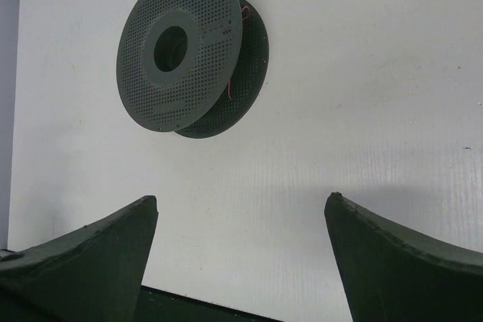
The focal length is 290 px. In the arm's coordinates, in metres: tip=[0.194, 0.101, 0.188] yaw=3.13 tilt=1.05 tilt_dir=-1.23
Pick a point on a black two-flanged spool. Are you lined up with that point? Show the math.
Black two-flanged spool: pixel (192, 58)
Going straight down, the gripper lands at: (330, 191)
Gap right in the image: about -0.132 m
Gap up in the image: about 0.146 m
Image right, in the arm's axes = (cos(yaw), sin(yaw)) = (cos(3.13), sin(3.13)) = (-1.000, 0.012)
Image up, in the arm's axes = (-sin(yaw), cos(yaw)) = (-0.012, -1.000)
Move = gap right * image right + gap up * image up = -0.132 * (-1.000, 0.012) + 0.146 * (-0.012, -1.000) = (0.130, -0.148) m
New position = tip + move = (0.194, 0.101) + (0.130, -0.148) = (0.324, -0.047) m
Length of the move = sqrt(0.130^2 + (-0.148)^2) = 0.197 m
Lined up (within 0.02 m)? 0.197 >= 0.02, so no
